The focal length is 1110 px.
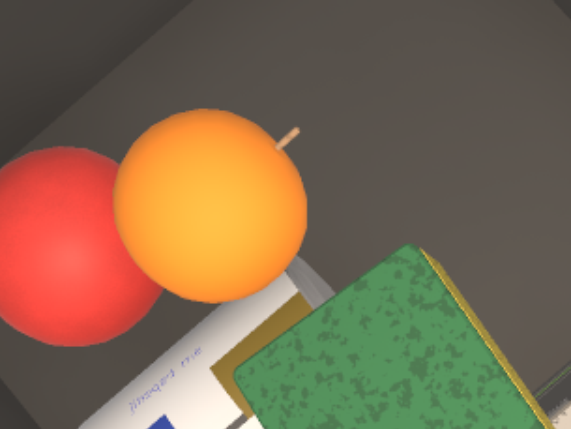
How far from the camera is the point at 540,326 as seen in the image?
447mm

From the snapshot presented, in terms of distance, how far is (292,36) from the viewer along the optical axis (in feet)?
1.56

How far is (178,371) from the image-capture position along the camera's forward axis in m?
0.40

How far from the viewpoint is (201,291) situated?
0.38 metres

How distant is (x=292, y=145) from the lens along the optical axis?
0.47 m
